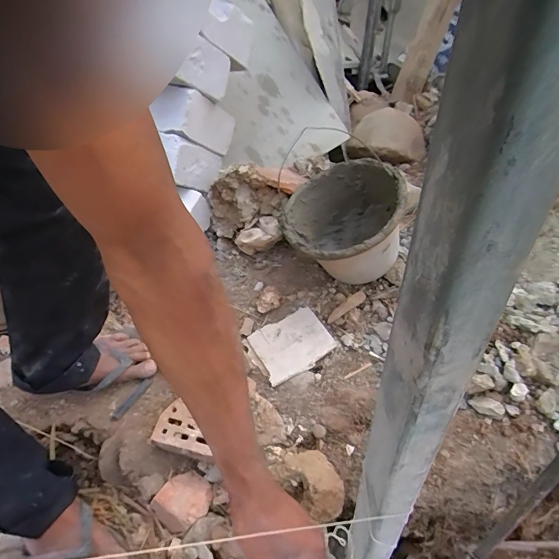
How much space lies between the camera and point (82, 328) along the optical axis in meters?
0.627

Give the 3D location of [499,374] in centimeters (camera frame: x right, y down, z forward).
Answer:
(36.6, 15.8, 63.8)

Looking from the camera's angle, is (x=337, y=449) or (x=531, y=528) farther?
(x=531, y=528)

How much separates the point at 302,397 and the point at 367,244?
11.87 inches

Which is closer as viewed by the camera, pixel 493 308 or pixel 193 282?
pixel 493 308

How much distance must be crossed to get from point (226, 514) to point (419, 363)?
0.602m

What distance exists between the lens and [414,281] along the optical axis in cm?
13.9

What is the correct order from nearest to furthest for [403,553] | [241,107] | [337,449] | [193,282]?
[193,282] → [337,449] → [403,553] → [241,107]

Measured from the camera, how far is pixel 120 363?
723 millimetres

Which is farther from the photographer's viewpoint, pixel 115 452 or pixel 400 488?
pixel 115 452

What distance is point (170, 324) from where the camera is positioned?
31.6 cm

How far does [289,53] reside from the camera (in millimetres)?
1055

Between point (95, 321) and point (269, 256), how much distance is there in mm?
411

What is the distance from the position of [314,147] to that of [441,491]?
0.818 m

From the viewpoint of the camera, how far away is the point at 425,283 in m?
0.130

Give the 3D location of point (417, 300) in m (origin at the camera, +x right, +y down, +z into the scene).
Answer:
(0.050, 0.008, 0.139)

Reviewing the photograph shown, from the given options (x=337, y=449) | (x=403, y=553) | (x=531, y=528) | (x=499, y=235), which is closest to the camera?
(x=499, y=235)

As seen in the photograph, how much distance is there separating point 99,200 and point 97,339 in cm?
58.5

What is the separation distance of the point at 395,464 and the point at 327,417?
1.680 feet

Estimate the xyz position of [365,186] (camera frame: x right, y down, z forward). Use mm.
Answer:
(187, -203, 836)

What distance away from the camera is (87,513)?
601 millimetres

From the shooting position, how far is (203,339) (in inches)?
12.64

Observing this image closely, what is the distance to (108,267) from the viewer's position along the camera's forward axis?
0.294 m
